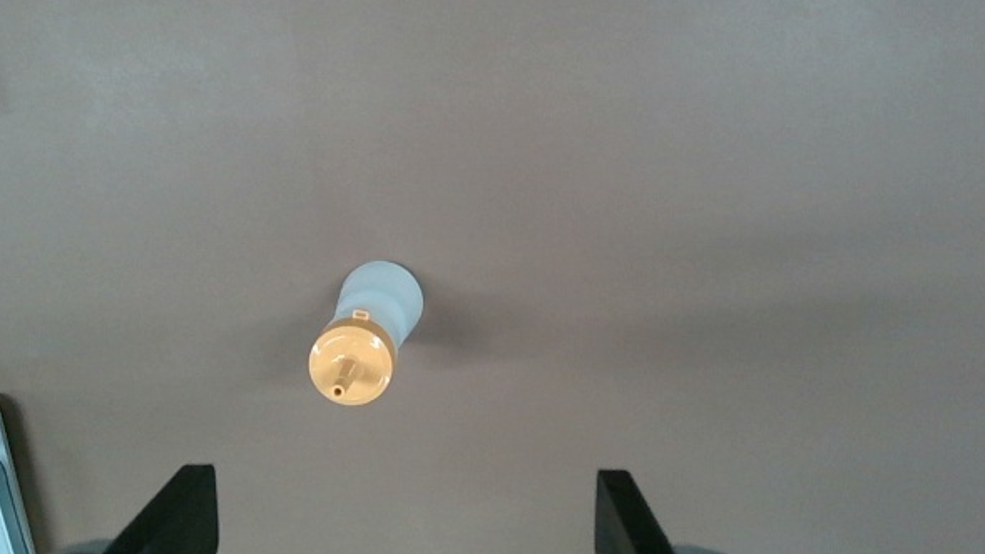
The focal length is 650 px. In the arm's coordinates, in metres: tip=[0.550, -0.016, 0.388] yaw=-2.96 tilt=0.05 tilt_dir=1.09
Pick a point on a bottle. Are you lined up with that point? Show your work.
Bottle: at (363, 347)
Going straight down, the gripper lands at: (450, 246)
Error right in the image ~ -0.051 m
Error up in the image ~ -0.038 m
Image right, in the arm's axes = (cos(yaw), sin(yaw)) = (cos(-2.96), sin(-2.96)) = (-0.984, -0.181)
Image up, in the arm's axes = (-sin(yaw), cos(yaw)) = (0.181, -0.984)
Move = error right * image right + error up * image up = -0.051 * (-0.984, -0.181) + (-0.038) * (0.181, -0.984) = (0.043, 0.047) m
Goal = tip + move = (0.550, -0.016) + (0.043, 0.047) = (0.593, 0.031) m
Length of the move = sqrt(0.043**2 + 0.047**2) = 0.064 m
Lined up (within 0.02 m)? 0.064 >= 0.02, so no
